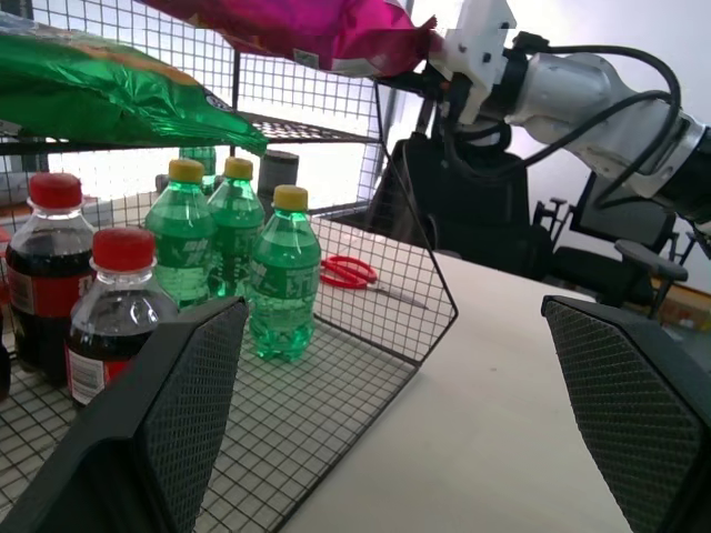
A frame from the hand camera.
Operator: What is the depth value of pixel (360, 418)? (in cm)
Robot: Around 35.7 cm.
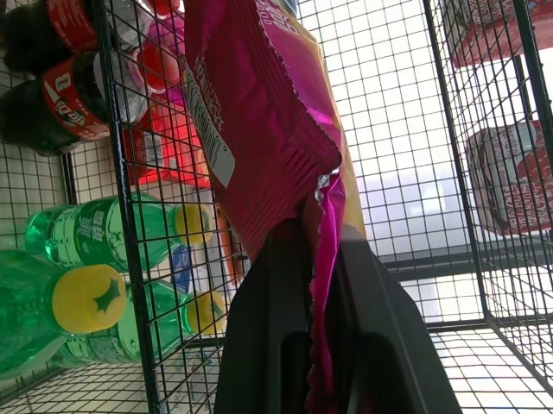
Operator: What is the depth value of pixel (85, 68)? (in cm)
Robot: Around 25.2 cm.
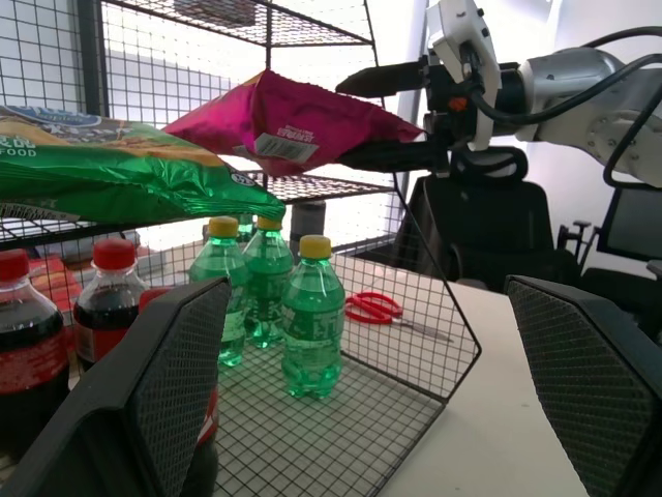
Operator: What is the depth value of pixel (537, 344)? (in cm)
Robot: Around 9.1 cm.
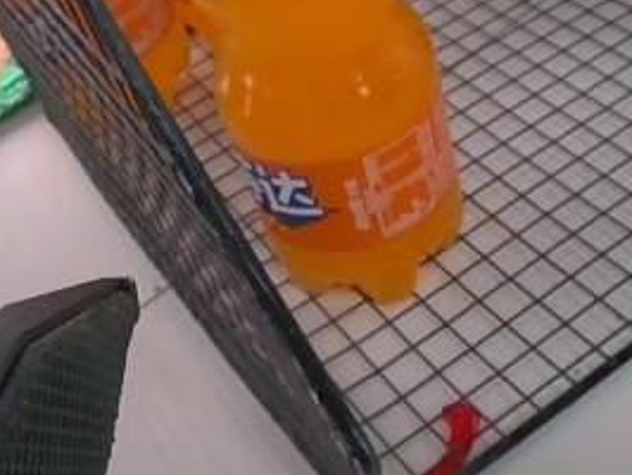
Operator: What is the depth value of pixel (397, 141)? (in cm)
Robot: Around 25.4 cm.
